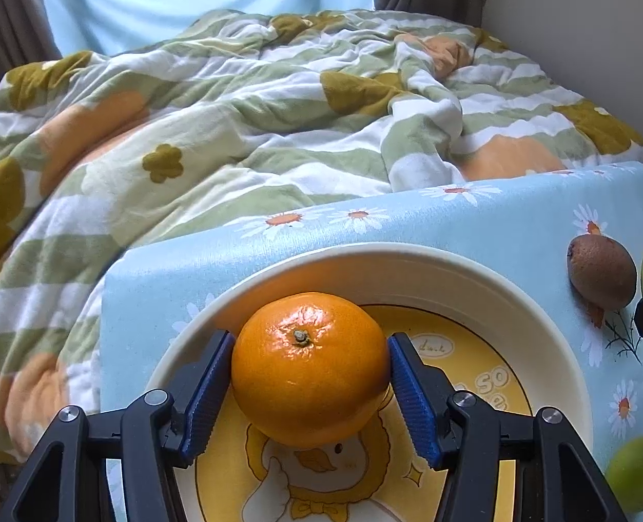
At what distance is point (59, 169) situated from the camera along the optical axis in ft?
1.312

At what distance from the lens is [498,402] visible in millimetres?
124

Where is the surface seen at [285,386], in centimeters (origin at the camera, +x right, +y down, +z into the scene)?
(-1.1, 3.7, 8.9)

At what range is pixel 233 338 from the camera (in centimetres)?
11.2

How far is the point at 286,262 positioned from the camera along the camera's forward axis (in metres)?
0.130

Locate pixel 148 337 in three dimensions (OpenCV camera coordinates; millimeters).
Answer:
(-93, 42, 150)

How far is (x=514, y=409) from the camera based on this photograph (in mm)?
121

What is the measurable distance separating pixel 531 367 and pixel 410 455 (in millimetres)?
70

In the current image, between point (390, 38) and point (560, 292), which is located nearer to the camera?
point (560, 292)

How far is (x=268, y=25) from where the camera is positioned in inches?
28.38

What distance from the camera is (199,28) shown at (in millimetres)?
718

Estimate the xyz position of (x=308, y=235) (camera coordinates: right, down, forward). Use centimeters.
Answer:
(-0.7, -1.5, 18.4)

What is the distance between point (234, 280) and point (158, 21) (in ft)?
4.116

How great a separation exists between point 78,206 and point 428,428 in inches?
19.78

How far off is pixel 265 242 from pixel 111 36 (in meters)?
1.288

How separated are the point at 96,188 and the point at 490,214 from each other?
496 millimetres

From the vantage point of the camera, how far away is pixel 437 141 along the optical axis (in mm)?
377

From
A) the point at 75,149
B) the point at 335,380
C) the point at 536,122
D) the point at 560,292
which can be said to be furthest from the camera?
the point at 536,122

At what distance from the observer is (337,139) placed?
0.492 metres

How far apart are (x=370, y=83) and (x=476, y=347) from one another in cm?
52.0

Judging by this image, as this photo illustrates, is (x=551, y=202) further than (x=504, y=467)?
Yes

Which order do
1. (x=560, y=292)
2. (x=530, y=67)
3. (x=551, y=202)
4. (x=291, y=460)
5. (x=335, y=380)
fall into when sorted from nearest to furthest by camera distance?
(x=335, y=380) → (x=291, y=460) → (x=560, y=292) → (x=551, y=202) → (x=530, y=67)

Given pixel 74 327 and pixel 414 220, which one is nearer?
pixel 414 220
